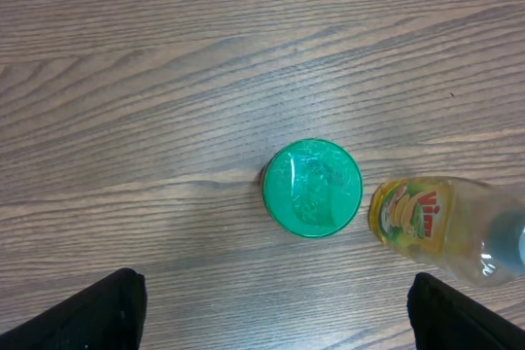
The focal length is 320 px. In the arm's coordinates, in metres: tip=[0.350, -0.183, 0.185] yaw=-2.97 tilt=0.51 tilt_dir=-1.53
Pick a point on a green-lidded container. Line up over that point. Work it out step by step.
Green-lidded container: pixel (310, 183)
Where the gripper would land: (257, 223)
Error right in the picture ≈ 0.031 m
Error up in the picture ≈ 0.034 m
Picture right, in the arm's axes = (cos(yaw), sin(yaw)) = (cos(-2.97), sin(-2.97)) = (-0.985, -0.171)
Picture up, in the arm's axes = (-sin(yaw), cos(yaw)) = (0.171, -0.985)
Move = error right × picture right + error up × picture up = 0.031 × (-0.985, -0.171) + 0.034 × (0.171, -0.985) = (-0.025, -0.039) m
New position = tip + move = (0.350, -0.183) + (-0.025, -0.039) = (0.325, -0.222) m
Distance to move = √((-0.025)² + (-0.039)²) = 0.046 m
Already lined up (within 0.02 m)? 0.046 ≥ 0.02, so no
